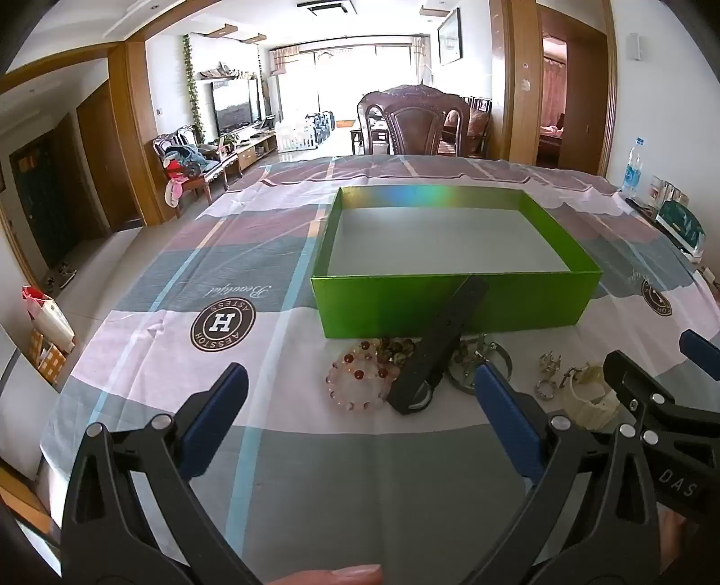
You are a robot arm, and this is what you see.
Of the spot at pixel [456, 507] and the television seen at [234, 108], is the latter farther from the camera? yep
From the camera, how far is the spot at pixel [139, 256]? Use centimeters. The spot at pixel [139, 256] sits about 206.7 cm away.
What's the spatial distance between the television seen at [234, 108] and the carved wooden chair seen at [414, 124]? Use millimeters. That's roughly 4227 mm.
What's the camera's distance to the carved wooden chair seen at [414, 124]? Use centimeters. Roughly 95.3 cm.
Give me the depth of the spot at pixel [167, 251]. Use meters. I'd estimate 0.425 m.
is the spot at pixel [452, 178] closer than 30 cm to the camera nope
